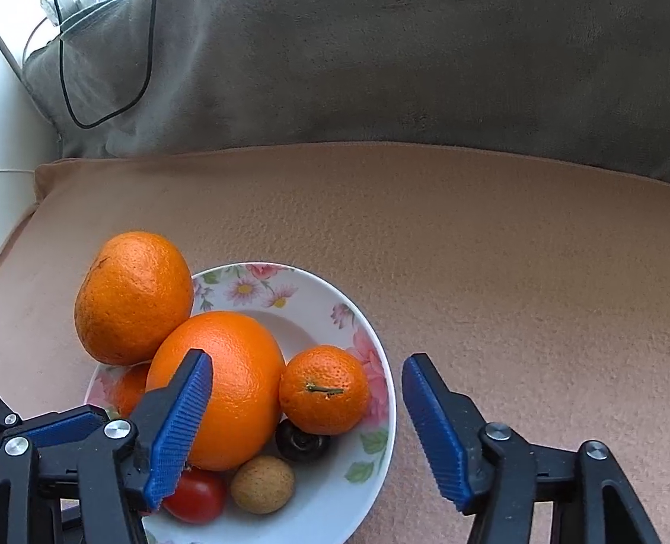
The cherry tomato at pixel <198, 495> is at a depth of thirteen centimetres.
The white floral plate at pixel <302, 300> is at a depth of nineteen centimetres.
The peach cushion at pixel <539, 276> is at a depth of nineteen centimetres.
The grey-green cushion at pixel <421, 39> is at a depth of eighteen centimetres.
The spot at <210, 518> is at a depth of thirteen centimetres.
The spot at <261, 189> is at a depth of twenty-eight centimetres.
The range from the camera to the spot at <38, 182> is forty-one centimetres.
